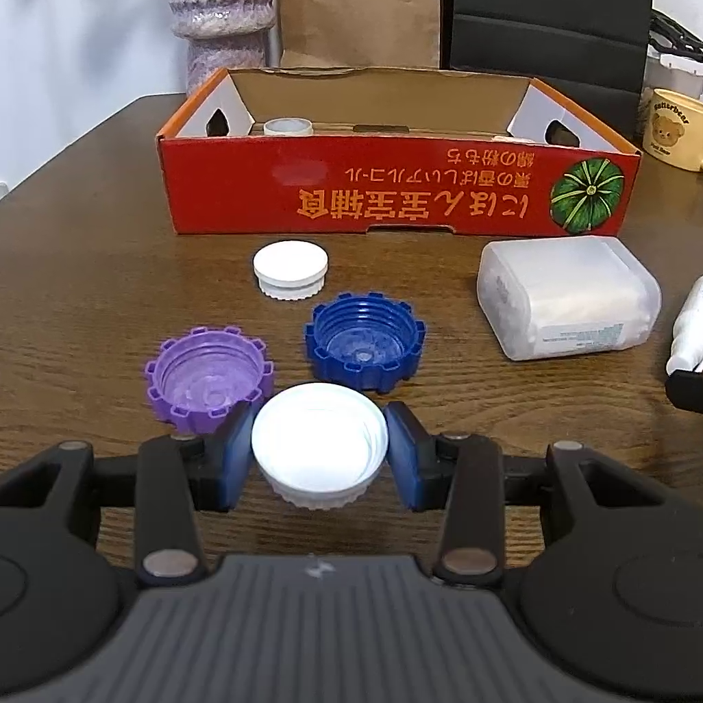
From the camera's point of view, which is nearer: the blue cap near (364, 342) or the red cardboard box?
The blue cap.

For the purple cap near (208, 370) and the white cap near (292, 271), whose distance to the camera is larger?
The white cap.

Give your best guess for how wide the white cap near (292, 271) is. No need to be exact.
38 mm.

